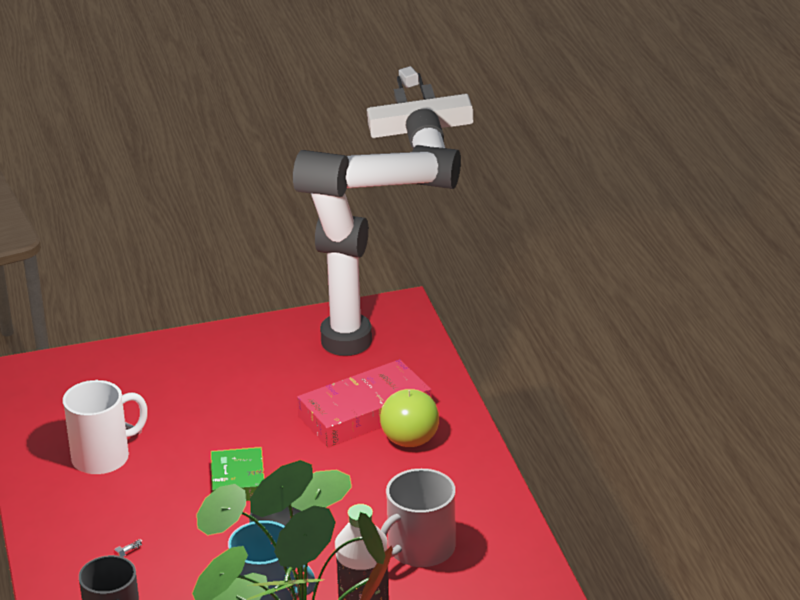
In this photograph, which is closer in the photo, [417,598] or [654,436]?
[417,598]

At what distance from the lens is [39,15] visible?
6.161 m

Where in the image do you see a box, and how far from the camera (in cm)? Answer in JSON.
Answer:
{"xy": [238, 469], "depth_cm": 282.0}

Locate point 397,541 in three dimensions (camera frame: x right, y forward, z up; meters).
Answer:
(-0.003, 2.674, -0.319)

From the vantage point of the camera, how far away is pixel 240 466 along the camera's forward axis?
2826mm

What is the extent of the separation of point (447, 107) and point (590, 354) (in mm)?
1566

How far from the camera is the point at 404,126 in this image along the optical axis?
124.14 inches

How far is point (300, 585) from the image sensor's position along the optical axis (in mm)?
2293

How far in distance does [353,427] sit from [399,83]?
62.1cm

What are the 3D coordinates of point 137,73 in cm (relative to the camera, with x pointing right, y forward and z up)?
(-75.4, 582.6, 65.1)

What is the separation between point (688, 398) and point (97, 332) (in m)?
1.373

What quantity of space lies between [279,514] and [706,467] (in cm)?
170.8

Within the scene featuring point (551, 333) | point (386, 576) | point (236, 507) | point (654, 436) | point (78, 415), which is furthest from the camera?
point (551, 333)

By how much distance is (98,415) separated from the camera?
9.207 ft

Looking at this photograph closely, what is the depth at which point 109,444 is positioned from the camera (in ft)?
9.318

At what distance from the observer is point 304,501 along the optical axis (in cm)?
228.8

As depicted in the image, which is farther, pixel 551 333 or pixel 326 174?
pixel 551 333

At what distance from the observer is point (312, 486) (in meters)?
2.305
